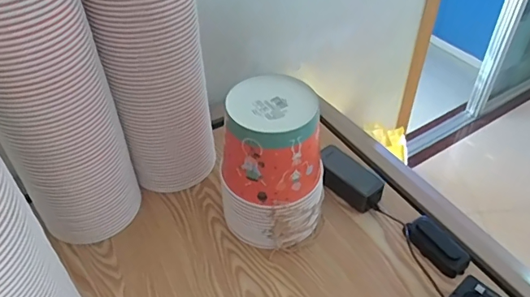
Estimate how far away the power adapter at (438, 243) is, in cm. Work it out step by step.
Edge pixels: (408, 222), (463, 273)
Physical span ~ 12.1 cm
Span in the image = sqrt((463 - 408)**2 + (273 - 222)**2) = 75 px
Focal length ~ 460 px
Depth = focal length * physical span / span in the image = 460 * 12.1 / 75 = 74.2 cm
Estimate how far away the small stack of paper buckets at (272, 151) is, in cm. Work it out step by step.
Edge pixels: (266, 73), (275, 248)
Physical span ~ 27.3 cm
Span in the image = sqrt((275 - 266)**2 + (248 - 73)**2) = 175 px
Depth = focal length * physical span / span in the image = 460 * 27.3 / 175 = 71.8 cm
